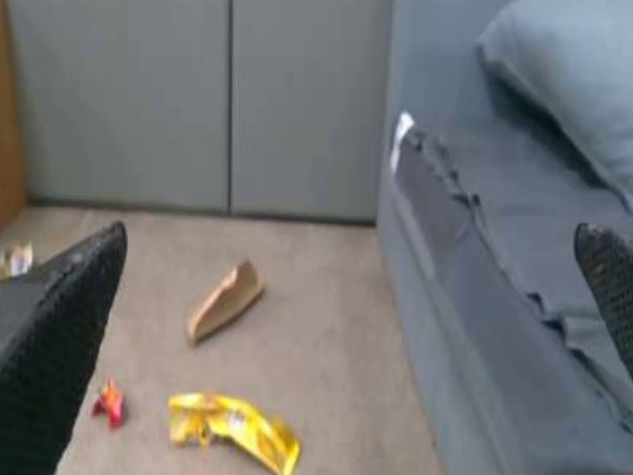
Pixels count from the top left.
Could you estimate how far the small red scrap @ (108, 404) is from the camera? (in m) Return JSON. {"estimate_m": 0.757}
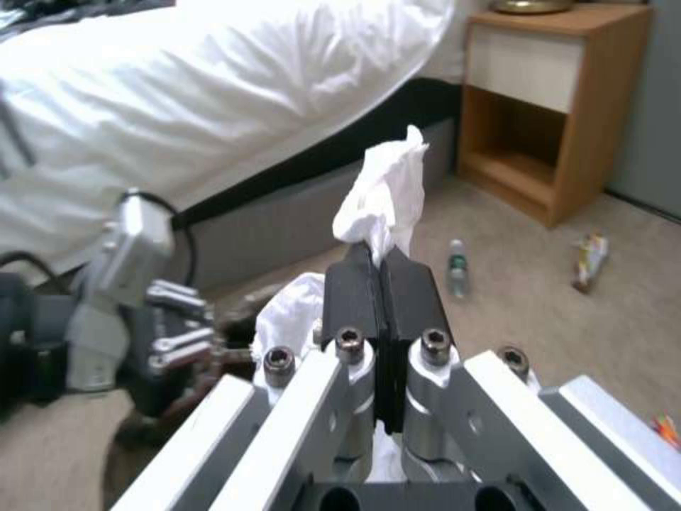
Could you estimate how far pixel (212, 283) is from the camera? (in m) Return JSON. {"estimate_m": 0.964}
